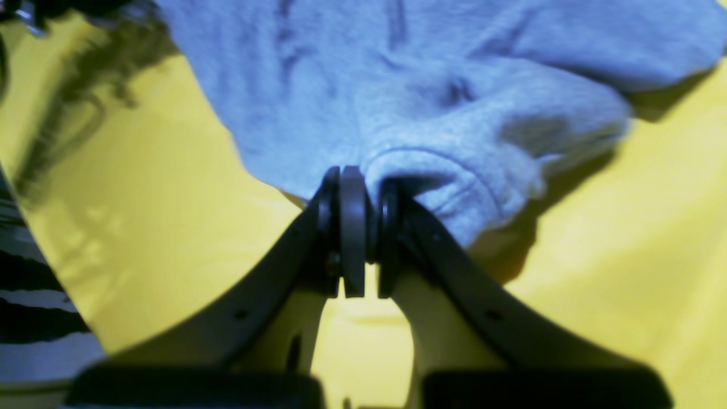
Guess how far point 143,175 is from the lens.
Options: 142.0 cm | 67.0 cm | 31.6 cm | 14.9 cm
31.6 cm
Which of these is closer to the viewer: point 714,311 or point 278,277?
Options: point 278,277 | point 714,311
point 278,277
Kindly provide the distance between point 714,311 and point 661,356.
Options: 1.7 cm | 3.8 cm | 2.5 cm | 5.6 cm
3.8 cm
